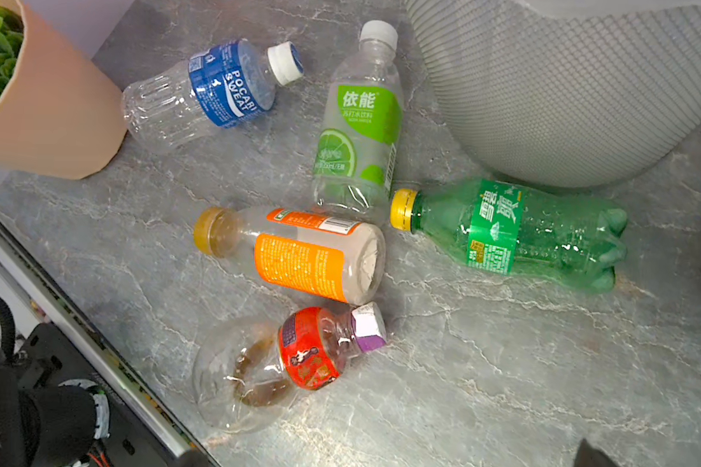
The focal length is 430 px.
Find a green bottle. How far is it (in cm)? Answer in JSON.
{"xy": [519, 231], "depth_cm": 28.4}
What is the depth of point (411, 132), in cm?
38.0
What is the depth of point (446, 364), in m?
0.33
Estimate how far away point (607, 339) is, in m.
0.31
